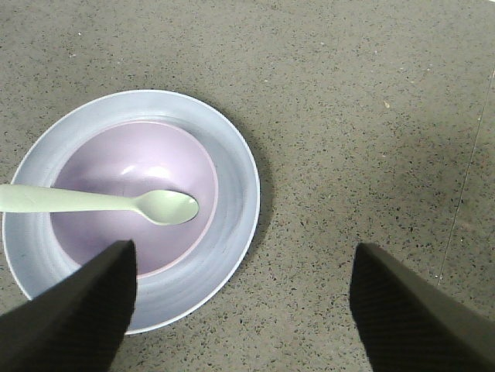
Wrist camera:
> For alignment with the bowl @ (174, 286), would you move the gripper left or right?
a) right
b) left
b) left
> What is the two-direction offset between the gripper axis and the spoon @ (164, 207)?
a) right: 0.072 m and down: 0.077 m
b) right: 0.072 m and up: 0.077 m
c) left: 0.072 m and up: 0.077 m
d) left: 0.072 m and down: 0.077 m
d) left: 0.072 m and down: 0.077 m
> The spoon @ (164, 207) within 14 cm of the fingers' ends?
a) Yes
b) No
b) No
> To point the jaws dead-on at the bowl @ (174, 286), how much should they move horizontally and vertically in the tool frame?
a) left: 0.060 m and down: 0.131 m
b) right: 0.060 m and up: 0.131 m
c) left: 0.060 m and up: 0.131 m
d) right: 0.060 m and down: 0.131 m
a) left: 0.060 m and down: 0.131 m
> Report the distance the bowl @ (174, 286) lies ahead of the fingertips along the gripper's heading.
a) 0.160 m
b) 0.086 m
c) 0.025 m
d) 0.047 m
a) 0.160 m
